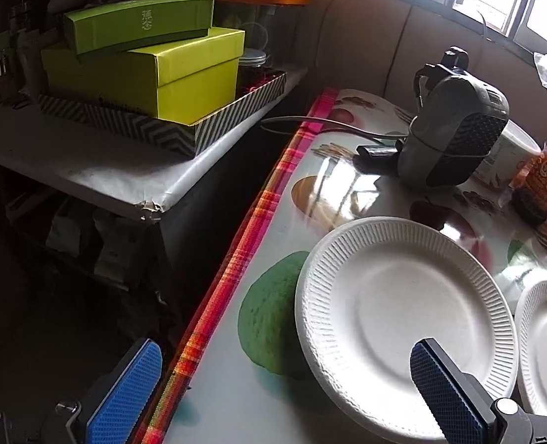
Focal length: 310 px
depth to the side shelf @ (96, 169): 10.6 in
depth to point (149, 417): 5.1 in
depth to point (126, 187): 10.0 in
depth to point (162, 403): 5.3 in
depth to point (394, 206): 10.8 in
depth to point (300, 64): 22.5 in
